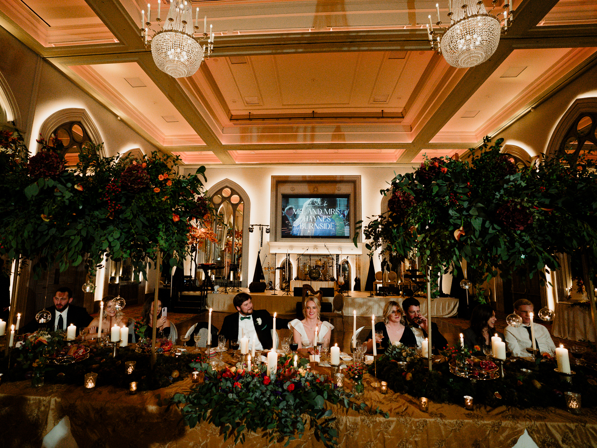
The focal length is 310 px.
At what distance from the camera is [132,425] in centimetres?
155

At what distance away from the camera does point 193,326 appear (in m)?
3.07

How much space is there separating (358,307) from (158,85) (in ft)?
23.3

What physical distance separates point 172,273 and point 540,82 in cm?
1059

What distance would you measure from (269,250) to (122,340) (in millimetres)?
9119

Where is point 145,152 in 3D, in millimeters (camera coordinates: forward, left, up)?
(9255, 4568, 2127)

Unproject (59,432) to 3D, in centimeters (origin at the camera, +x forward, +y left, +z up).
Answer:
(161, 125, -108)

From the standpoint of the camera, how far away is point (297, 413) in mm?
1412

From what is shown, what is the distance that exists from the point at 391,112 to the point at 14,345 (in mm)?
9078

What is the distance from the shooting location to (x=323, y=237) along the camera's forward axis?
11.3 meters

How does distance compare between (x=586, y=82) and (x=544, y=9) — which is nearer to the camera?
(x=544, y=9)

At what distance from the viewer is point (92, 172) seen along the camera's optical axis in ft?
6.20

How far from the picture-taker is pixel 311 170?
11.7m

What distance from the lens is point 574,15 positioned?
4.92 meters

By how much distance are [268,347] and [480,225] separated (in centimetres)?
241

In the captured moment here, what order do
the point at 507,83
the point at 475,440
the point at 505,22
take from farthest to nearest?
the point at 507,83 > the point at 505,22 > the point at 475,440

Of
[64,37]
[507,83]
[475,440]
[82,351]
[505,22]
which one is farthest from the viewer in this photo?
[507,83]

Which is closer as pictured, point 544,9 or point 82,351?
point 82,351

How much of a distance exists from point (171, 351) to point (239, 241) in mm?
9428

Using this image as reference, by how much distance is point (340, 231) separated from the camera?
37.4ft

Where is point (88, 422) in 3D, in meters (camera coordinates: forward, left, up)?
(1.57, 1.07, -1.01)

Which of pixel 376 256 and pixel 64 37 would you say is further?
pixel 376 256

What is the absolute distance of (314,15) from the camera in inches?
196
